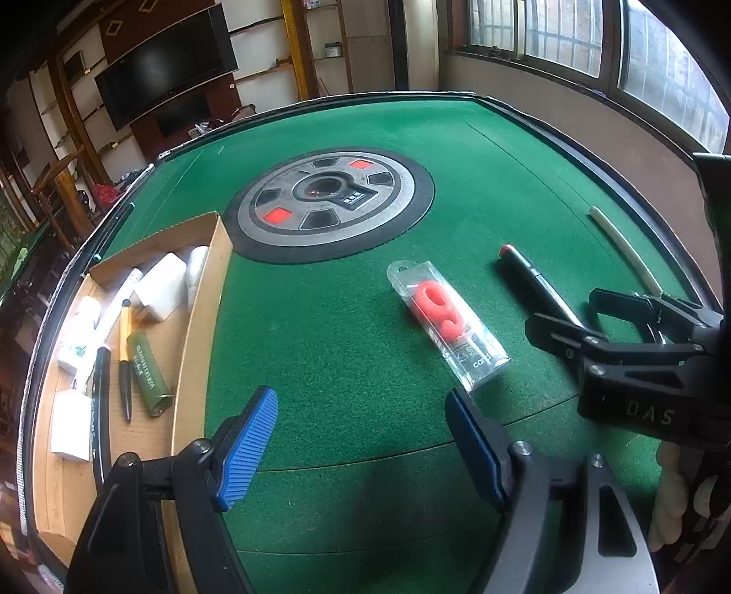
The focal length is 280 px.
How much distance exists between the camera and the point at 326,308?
186 mm

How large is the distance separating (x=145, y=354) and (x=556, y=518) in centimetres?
28.4

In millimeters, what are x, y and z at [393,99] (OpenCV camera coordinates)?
(73, -496, 500)

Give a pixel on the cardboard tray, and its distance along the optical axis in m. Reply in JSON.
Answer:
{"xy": [197, 348], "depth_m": 0.150}

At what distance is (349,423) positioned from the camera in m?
0.142

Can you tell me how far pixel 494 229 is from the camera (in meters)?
0.217

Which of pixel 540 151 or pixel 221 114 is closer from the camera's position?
pixel 540 151

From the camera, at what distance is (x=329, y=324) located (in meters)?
0.178

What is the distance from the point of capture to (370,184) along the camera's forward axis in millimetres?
269

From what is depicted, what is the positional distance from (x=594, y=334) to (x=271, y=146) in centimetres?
48.4

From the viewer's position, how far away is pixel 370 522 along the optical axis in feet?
0.362

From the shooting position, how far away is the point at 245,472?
0.075 m

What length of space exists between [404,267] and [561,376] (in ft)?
0.425

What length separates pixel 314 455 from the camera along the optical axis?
0.133 metres

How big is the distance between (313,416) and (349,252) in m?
0.126

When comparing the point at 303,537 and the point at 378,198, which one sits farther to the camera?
the point at 378,198

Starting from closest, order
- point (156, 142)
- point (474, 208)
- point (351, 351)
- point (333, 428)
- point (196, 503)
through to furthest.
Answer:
point (196, 503) < point (333, 428) < point (351, 351) < point (474, 208) < point (156, 142)

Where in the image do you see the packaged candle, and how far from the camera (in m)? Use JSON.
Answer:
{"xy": [446, 320], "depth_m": 0.159}

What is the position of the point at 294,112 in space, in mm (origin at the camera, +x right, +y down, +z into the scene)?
(-149, -455, 494)
